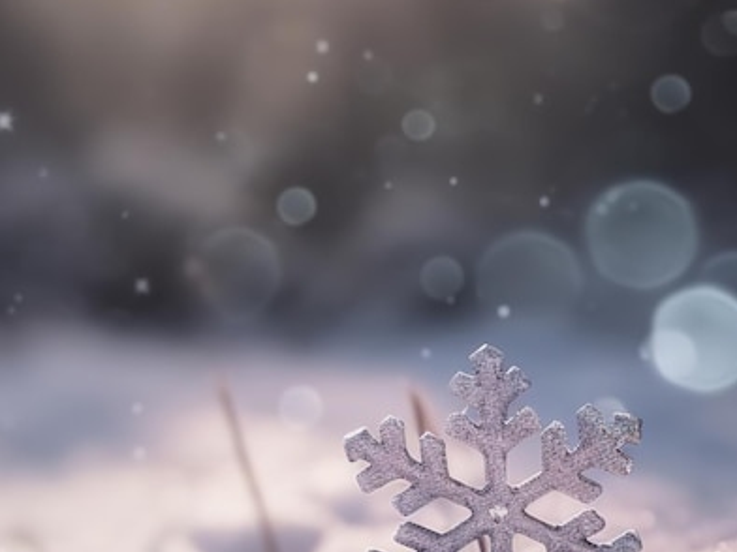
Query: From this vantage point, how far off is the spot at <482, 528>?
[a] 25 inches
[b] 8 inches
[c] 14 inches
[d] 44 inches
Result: b
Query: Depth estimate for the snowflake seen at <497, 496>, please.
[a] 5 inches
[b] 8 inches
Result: b
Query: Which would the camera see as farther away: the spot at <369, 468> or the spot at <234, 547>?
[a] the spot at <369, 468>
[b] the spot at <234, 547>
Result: b
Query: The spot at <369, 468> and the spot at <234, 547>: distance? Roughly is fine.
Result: 3 inches
